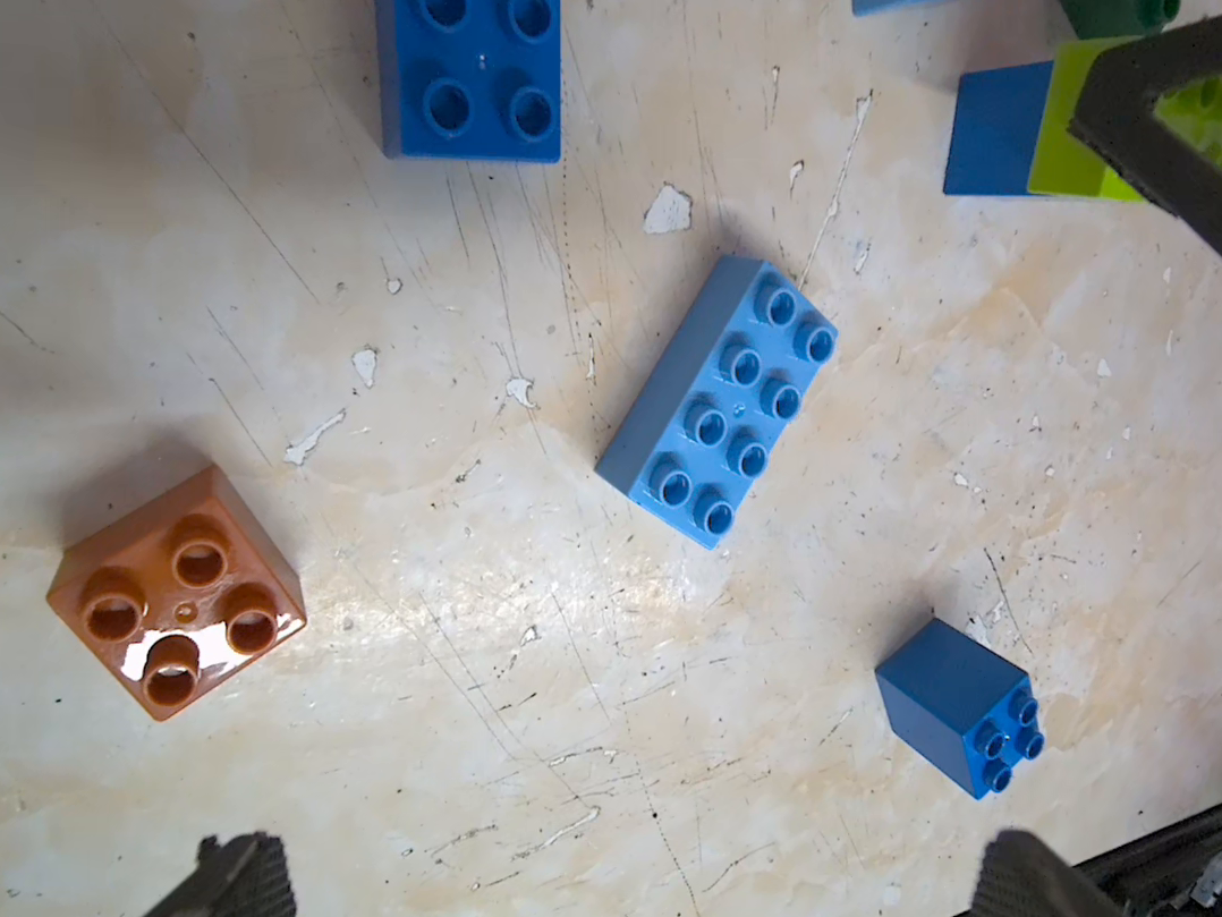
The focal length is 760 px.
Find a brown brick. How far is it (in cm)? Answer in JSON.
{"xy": [178, 592], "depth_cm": 13.9}
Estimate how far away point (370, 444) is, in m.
0.168
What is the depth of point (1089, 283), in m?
0.270
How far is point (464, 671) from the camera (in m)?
0.193
